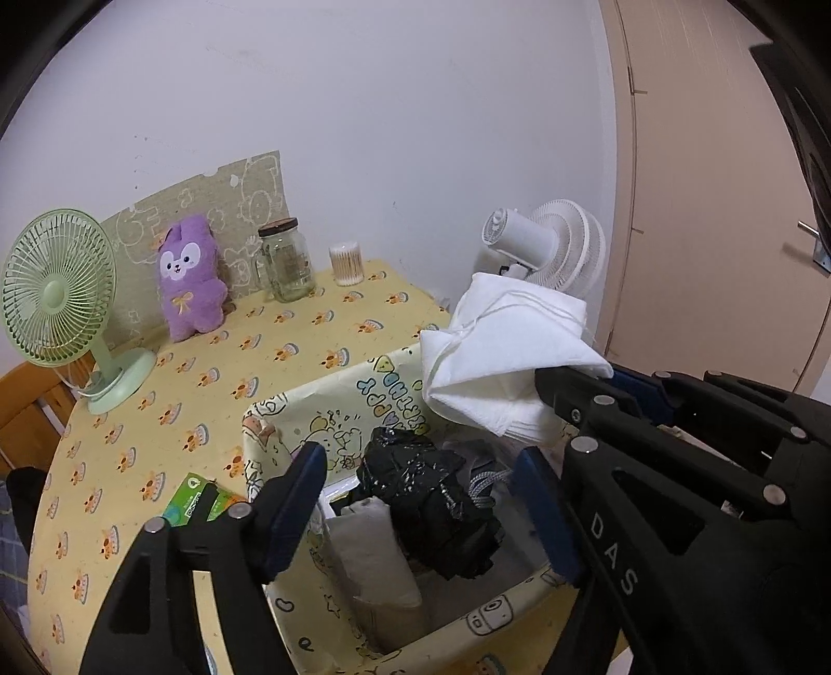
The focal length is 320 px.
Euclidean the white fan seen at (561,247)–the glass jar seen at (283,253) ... 22.1 inches.
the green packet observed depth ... 6.8 inches.
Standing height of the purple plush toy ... 7.2 inches.
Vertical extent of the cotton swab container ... 2.7 inches.
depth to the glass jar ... 19.0 inches.
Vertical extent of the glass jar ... 5.1 inches.
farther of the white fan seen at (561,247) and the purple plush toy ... The white fan.
